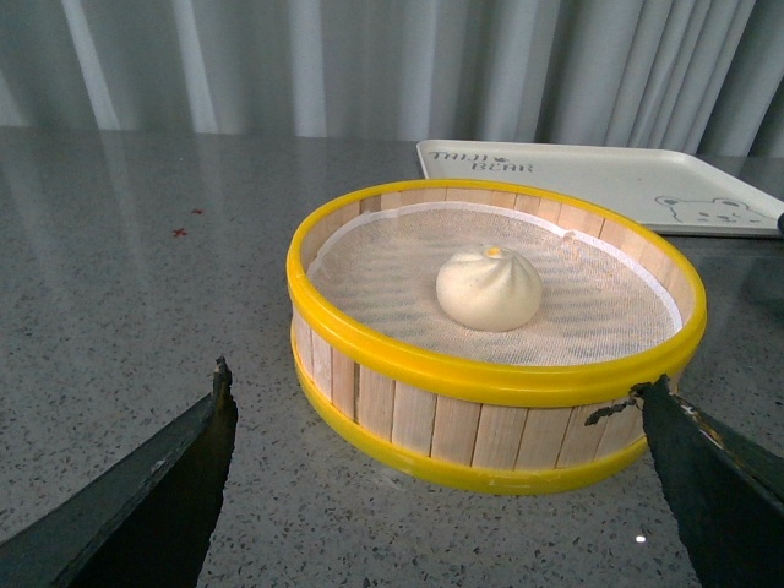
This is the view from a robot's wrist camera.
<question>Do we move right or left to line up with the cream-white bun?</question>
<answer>right</answer>
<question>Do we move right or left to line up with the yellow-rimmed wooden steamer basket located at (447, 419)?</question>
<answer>right</answer>
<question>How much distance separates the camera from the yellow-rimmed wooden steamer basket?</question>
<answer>0.191m</answer>
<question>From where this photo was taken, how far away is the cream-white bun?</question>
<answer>0.253m</answer>
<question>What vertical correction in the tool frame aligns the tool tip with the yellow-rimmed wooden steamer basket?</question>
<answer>0.066m down</answer>
